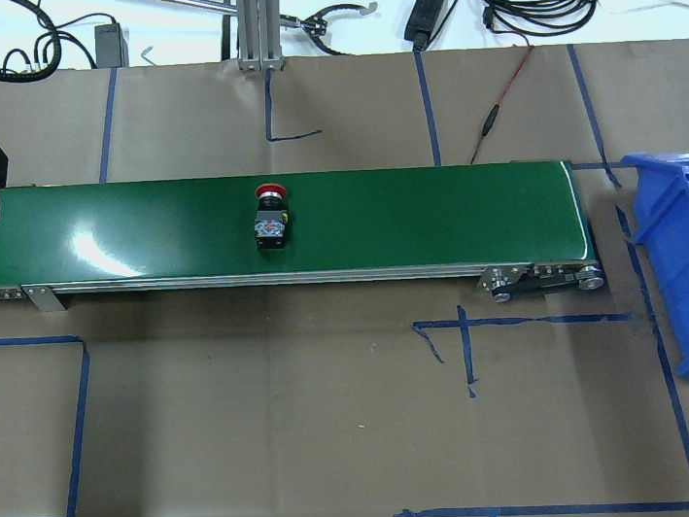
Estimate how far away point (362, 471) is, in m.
0.805
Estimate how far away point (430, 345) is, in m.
0.866
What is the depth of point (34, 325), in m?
0.908
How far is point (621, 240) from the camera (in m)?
0.910
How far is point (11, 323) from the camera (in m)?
0.911
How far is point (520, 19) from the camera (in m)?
1.193
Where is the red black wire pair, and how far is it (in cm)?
(492, 116), 100.8 cm
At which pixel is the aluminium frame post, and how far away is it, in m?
(258, 14), 0.974 m
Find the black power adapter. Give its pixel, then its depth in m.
(111, 44), 1.209 m
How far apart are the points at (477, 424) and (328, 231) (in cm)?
30.0
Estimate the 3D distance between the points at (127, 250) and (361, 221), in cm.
30.2
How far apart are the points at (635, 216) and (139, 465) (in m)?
0.732
